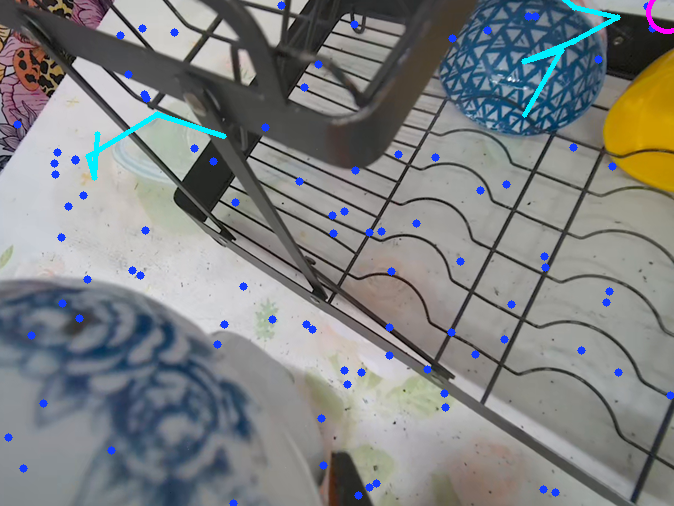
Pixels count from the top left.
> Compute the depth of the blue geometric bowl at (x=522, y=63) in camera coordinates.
33.8 cm
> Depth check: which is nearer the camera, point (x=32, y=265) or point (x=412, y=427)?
point (x=412, y=427)
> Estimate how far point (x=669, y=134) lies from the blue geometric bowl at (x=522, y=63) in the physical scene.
11.4 cm
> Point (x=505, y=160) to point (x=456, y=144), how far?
4.1 cm
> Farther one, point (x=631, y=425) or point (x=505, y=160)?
point (x=505, y=160)
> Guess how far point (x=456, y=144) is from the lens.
33.9 cm
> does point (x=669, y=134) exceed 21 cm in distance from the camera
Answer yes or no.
yes
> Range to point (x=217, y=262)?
36.2 cm
